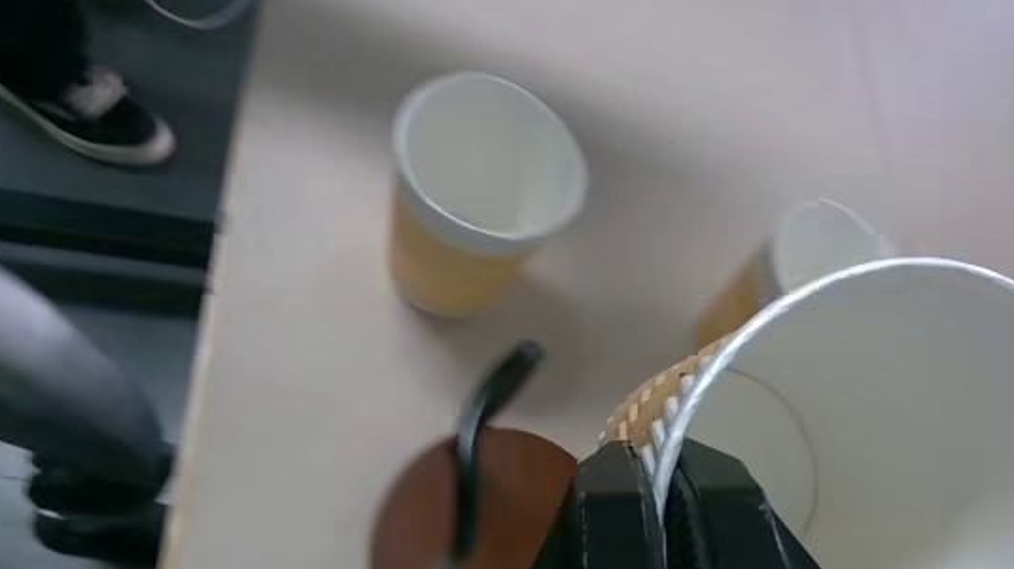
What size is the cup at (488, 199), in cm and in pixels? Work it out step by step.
Real size ≈ 9.5 cm
Edge pixels: (485, 306), (493, 76)
Apparent size = sqrt((493 - 485)^2 + (306 - 76)^2) = 230 px
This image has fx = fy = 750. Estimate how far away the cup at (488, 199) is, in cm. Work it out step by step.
Distance from the camera = focal length * real size / apparent size = 750 * 9.5 / 230 = 31.0 cm
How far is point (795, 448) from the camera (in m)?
0.157
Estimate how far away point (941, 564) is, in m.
0.128
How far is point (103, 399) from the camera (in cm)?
55.7
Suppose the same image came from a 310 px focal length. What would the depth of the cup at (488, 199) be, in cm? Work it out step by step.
Distance from the camera = focal length * real size / apparent size = 310 * 9.5 / 230 = 12.8 cm
